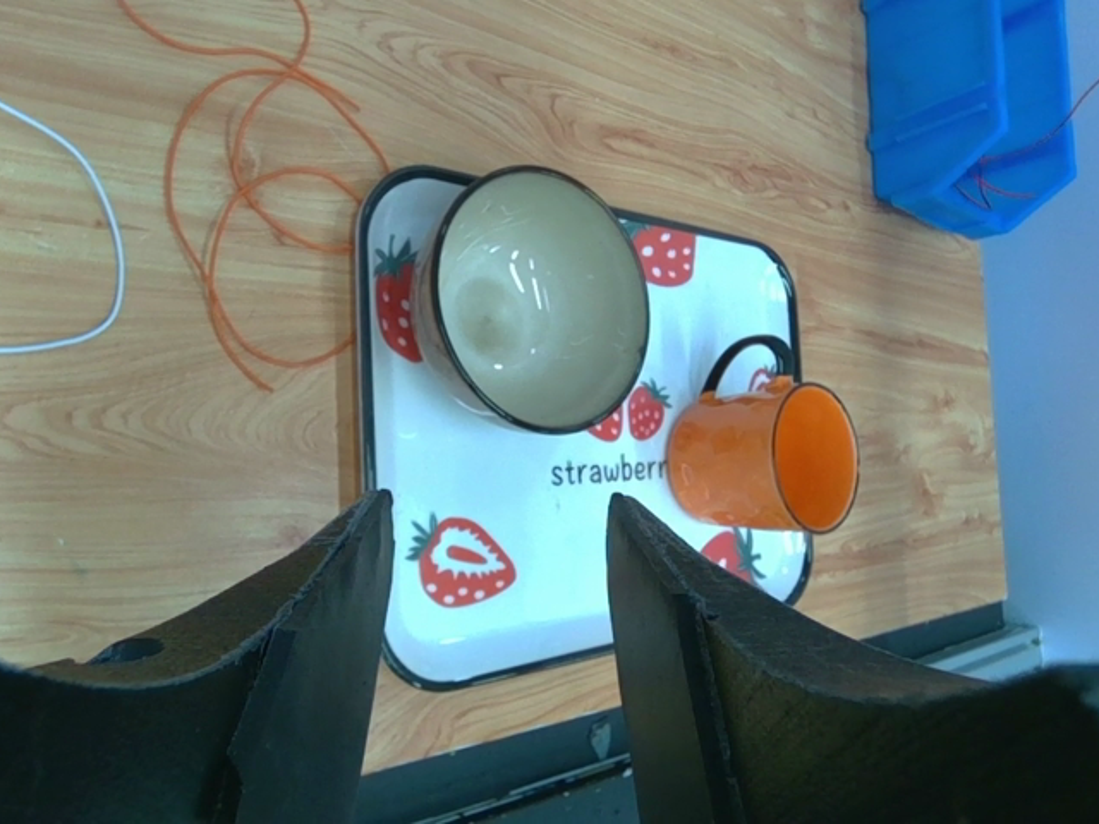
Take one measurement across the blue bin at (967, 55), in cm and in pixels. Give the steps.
Physical size ≈ 17.9 cm
Opposite edges: (871, 122), (1066, 110)
Apparent size = sqrt((1066 - 871)^2 + (122 - 110)^2) = 195 px
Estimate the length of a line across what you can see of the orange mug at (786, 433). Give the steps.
Physical size ≈ 11.2 cm
Opposite edges: (675, 425), (856, 439)
Apparent size = sqrt((856 - 675)^2 + (439 - 425)^2) = 182 px
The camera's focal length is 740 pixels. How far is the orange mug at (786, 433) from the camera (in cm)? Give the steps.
Distance from the camera = focal length * physical size / apparent size = 740 * 11.2 / 182 = 45.5 cm
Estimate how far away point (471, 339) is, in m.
0.392
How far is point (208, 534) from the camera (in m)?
0.324
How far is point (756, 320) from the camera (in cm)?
55.1
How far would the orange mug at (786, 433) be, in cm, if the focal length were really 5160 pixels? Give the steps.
Distance from the camera = focal length * physical size / apparent size = 5160 * 11.2 / 182 = 317.5 cm
